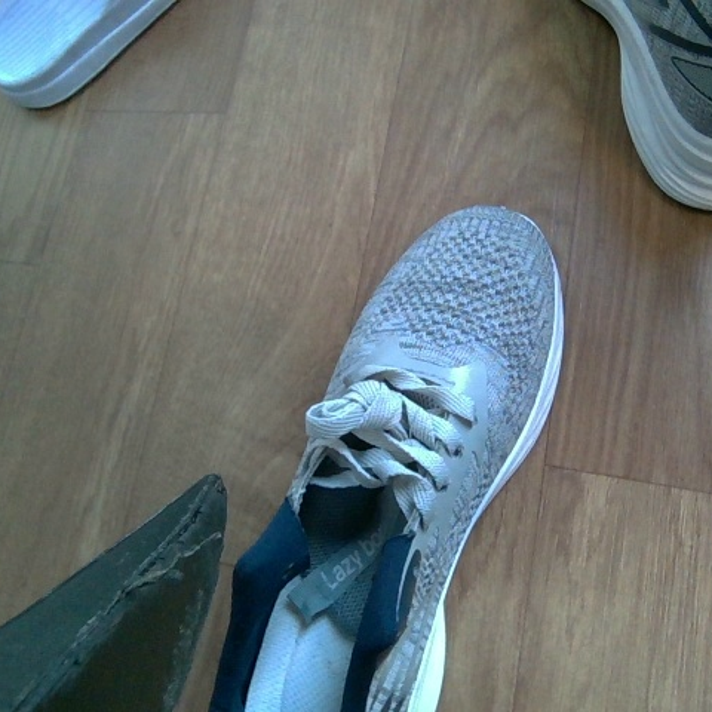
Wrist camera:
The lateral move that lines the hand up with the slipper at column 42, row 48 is 9.9 in left.
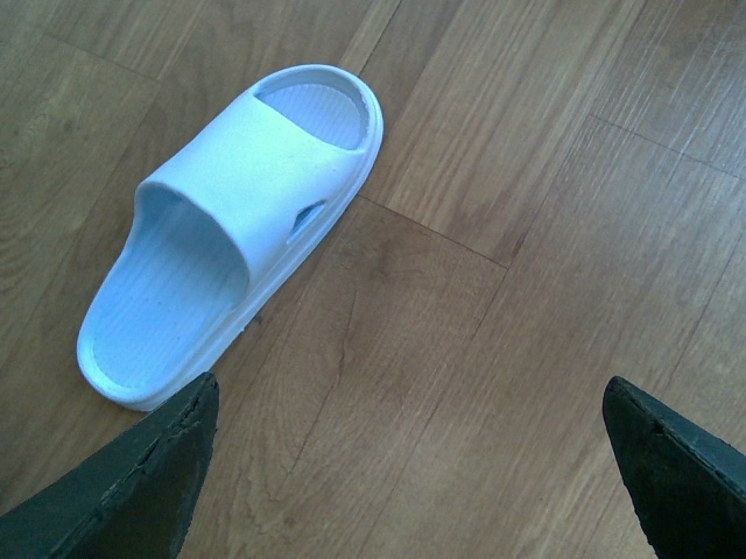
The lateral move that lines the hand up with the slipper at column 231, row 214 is 3.1 in left.
